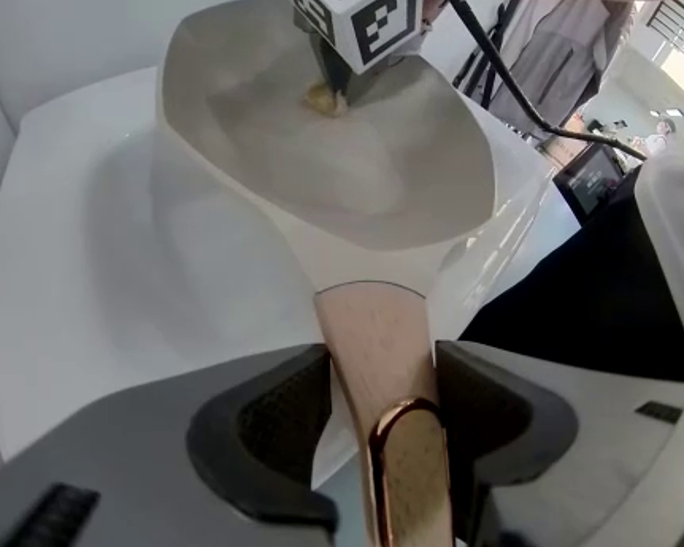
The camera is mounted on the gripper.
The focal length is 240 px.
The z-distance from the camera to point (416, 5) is 0.083 m.
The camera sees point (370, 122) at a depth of 0.265 m.
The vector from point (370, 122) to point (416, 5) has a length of 0.185 m.
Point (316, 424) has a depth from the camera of 0.092 m.
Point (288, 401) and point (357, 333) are 0.036 m apart.
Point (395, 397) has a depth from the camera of 0.086 m.
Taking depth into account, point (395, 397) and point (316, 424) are 0.033 m apart.
